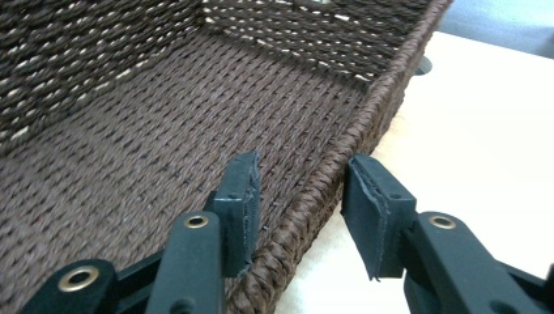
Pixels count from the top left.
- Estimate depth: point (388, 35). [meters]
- About 0.244m
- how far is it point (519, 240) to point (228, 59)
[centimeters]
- About 29.9cm
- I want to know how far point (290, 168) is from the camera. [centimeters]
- About 22.2cm
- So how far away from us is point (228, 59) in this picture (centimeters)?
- About 30.8cm
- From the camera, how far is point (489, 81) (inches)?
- About 11.9in
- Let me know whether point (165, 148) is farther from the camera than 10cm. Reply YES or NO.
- YES
